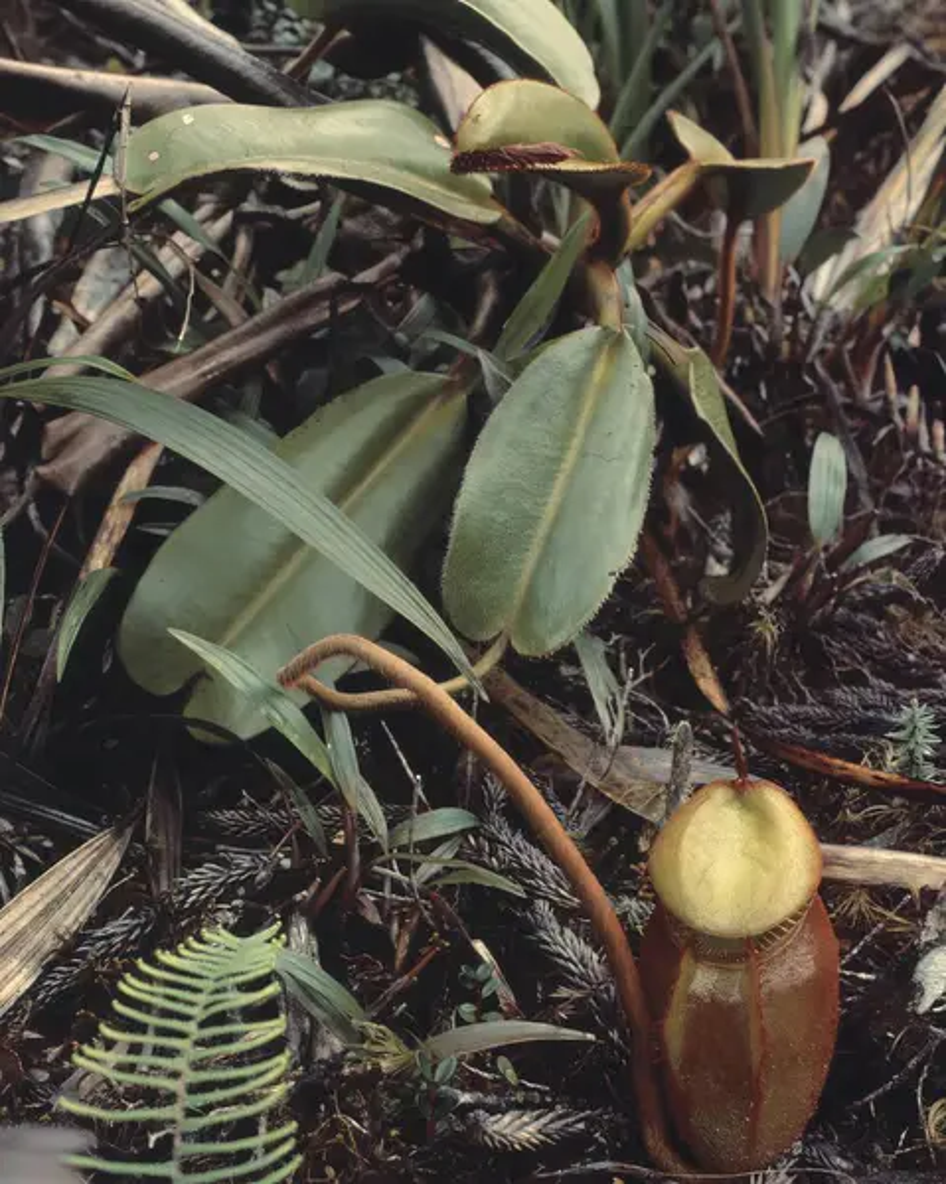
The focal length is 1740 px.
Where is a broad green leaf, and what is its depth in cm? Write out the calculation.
Position in the image: (309, 150)
Edges: (131, 139), (486, 182)
Size in the image = √((486 - 131)² + (182 - 139)²) = 358 px
Real size ≈ 18.5 cm
Distance from the camera = focal length × real size / size in the image = 1740 × 18.5 / 358 = 89.9 cm
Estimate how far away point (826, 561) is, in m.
1.055
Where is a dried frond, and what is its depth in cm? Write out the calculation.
Position in the image: (522, 1127)
Edges: (455, 1129), (587, 1125)
Size in the image = √((587 - 455)² + (1129 - 1125)²) = 132 px
Real size ≈ 5.8 cm
Distance from the camera = focal length × real size / size in the image = 1740 × 5.8 / 132 = 76.5 cm
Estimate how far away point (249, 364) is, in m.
1.018
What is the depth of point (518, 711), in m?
0.947
